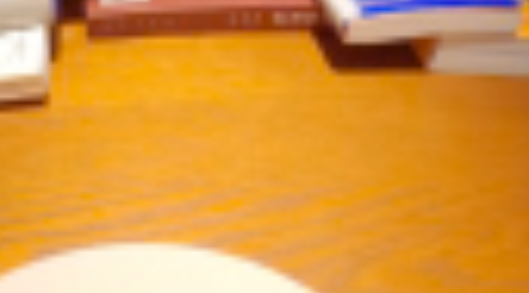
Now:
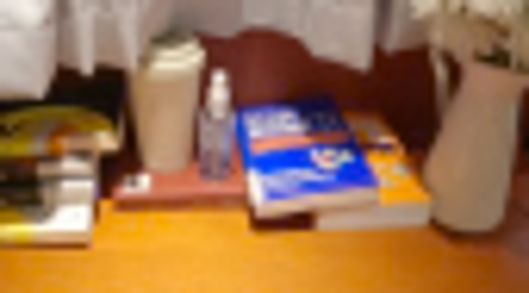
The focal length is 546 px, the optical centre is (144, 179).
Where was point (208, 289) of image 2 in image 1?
[287, 177]
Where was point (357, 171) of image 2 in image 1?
out of view
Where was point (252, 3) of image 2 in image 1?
out of view
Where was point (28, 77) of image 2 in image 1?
out of view
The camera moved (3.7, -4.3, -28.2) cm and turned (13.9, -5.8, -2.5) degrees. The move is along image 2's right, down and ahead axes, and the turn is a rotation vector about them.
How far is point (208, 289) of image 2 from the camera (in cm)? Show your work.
Match in image 1: (287, 177)
Lens distortion: small
Corrected for the turn = (287, 177) rotated by (-13.9, 5.8, 2.5) degrees = (351, 322)
Parallax in x = 351 - 208 = 143 px
Pixels from centre = 351 - 144 = 207 px
Depth = (focal length * move right - pixels from centre * move ahead) / parallax = (546 * 3.7 - 207 * (-28.2)) / 143 = (2020.2 - (-5837.4)) / 143 = 7857.6 / 143 = 54.9 cm
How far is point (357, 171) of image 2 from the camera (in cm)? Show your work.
Match in image 1: out of view, so can't triangulate
Depth: about 59.8 cm
